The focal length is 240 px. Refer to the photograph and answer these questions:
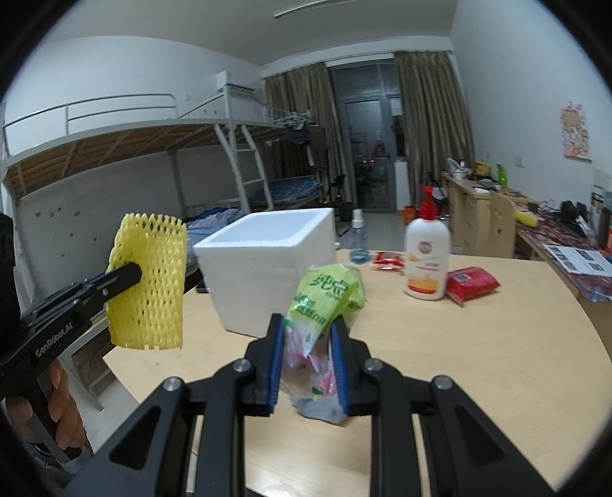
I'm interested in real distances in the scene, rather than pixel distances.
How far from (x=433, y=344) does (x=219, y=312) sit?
13.32 inches

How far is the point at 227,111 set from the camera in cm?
170.7

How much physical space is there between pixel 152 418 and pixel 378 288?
1.439ft

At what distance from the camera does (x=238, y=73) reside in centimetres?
285.8

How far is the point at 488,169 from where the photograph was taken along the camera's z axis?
1.95 m

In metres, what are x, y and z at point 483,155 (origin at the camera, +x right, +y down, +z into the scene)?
(2.272, -1.343, 2.145)

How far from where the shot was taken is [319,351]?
4.05 inches

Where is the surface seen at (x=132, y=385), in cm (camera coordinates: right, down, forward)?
(-27.8, 20.0, 25.7)

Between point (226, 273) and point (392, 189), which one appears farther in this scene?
point (392, 189)

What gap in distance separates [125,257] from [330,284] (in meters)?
0.16

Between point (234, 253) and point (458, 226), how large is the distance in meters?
2.55

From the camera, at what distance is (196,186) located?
2620 mm

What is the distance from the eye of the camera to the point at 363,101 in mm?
3105

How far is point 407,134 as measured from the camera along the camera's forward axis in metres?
2.95

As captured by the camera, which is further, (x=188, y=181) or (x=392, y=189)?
(x=392, y=189)

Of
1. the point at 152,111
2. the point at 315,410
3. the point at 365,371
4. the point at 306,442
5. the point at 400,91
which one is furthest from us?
the point at 400,91

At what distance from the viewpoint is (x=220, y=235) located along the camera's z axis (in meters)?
0.37

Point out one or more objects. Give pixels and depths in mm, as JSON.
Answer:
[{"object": "green-printed plastic packet", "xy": [325, 302], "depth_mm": 111}, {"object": "box", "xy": [264, 268], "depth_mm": 286}, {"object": "table", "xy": [478, 344], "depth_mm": 258}]
